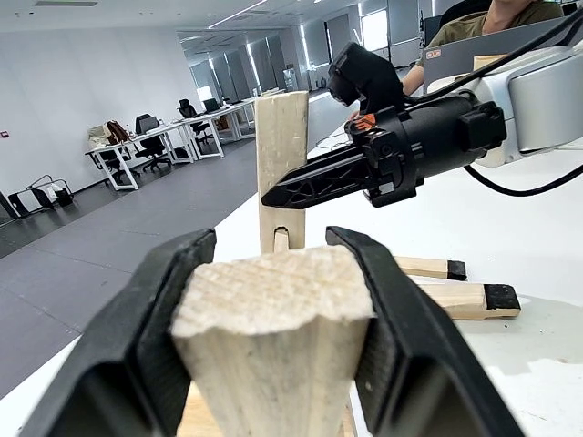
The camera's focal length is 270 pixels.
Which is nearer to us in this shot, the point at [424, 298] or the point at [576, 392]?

point at [424, 298]

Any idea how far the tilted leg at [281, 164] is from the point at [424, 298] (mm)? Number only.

151

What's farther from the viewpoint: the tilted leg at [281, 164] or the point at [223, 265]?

tilted leg at [281, 164]

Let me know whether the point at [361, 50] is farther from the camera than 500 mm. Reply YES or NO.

NO.

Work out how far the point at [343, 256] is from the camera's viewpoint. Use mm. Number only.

72

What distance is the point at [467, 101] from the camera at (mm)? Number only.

183

